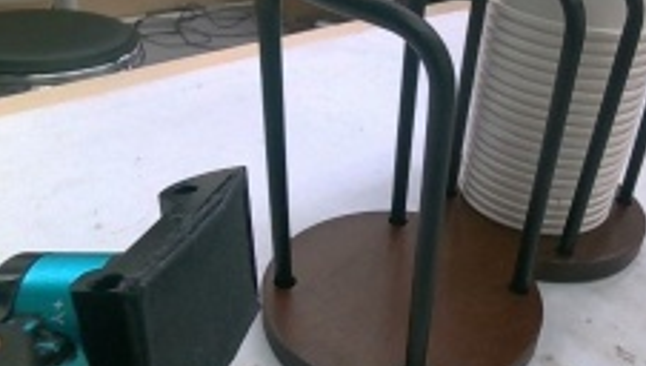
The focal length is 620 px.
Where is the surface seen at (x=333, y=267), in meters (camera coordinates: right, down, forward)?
(0.005, 0.033, 0.248)

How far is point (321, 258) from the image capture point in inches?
9.93

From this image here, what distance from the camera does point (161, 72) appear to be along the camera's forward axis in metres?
0.454

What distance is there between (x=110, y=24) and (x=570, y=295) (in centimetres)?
116.7

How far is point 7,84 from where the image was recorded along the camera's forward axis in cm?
106.3

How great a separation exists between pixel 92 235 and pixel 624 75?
0.227m

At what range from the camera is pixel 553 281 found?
0.847 ft

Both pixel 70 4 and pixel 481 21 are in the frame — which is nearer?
pixel 481 21

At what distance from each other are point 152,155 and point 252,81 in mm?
121

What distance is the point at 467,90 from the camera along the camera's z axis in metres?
0.270

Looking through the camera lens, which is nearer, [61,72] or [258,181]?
[258,181]

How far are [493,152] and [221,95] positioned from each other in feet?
0.706

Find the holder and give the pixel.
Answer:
[401,315]

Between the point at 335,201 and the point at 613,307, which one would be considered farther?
the point at 335,201

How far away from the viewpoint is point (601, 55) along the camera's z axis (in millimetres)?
226

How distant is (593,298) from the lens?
0.249 metres

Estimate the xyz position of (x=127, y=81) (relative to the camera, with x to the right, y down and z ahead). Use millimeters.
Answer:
(-127, -67, 437)

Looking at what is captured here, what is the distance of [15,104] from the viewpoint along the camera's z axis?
400mm
